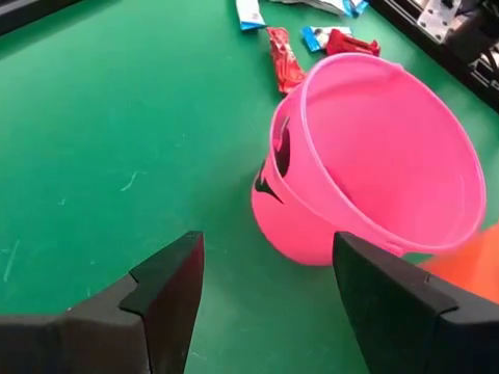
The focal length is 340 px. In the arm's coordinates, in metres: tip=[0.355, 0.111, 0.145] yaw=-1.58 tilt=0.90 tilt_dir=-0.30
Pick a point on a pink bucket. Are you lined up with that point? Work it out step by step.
Pink bucket: at (375, 167)
Where the gripper would land if lowered straight down: (184, 316)
Gap right in the image ≈ 0.158 m
Gap up in the image ≈ 0.130 m
Image right, in the arm's axes = (cos(yaw), sin(yaw)) = (cos(-1.58), sin(-1.58)) = (-0.009, -1.000)
Image up, in the arm's axes = (-sin(yaw), cos(yaw)) = (1.000, -0.009)
Move = gap right · image right + gap up · image up = 0.158 · (-0.009, -1.000) + 0.130 · (1.000, -0.009) = (0.129, -0.159) m
New position = tip + move = (0.355, 0.111) + (0.129, -0.159) = (0.484, -0.048) m
Length of the move = √(0.129² + (-0.159)²) = 0.205 m
Lined up (within 0.02 m)? 0.205 ≥ 0.02, so no
